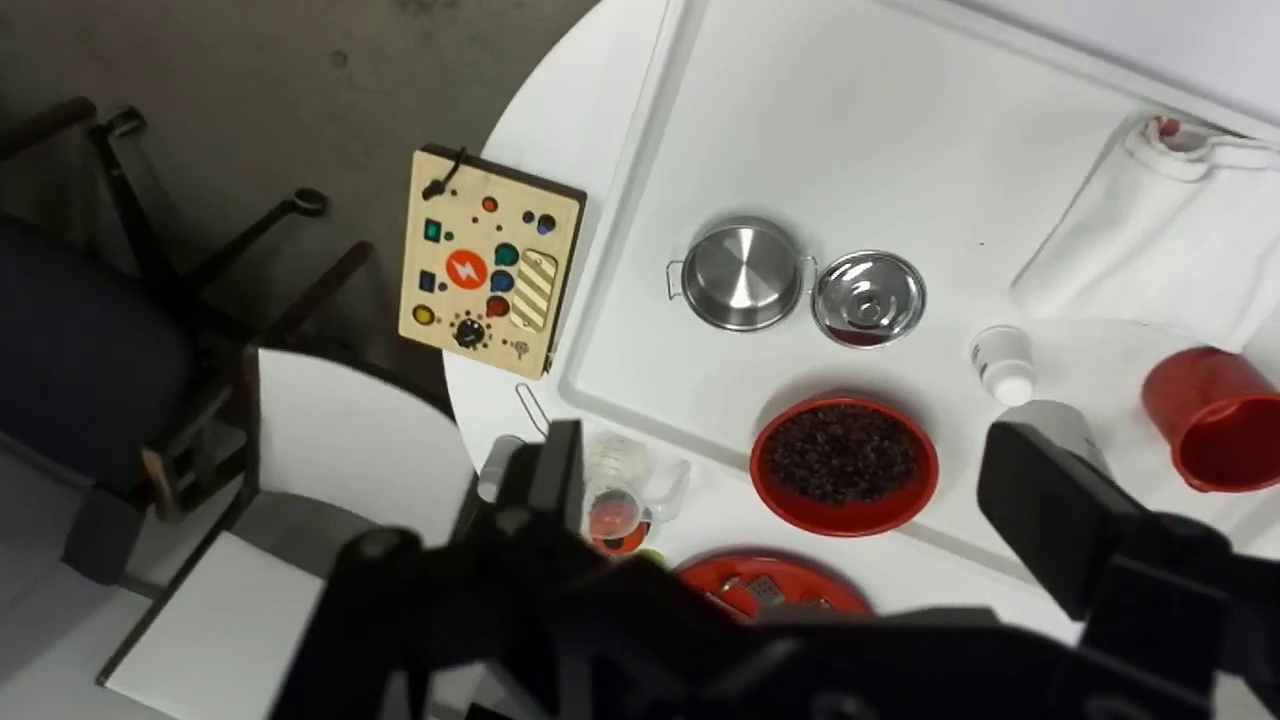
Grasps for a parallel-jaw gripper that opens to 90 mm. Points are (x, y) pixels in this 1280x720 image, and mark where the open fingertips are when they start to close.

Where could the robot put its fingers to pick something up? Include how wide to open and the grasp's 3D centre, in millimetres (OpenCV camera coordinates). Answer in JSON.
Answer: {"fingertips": [[952, 372], [1059, 366]], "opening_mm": 80, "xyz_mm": [296, 6, 598]}

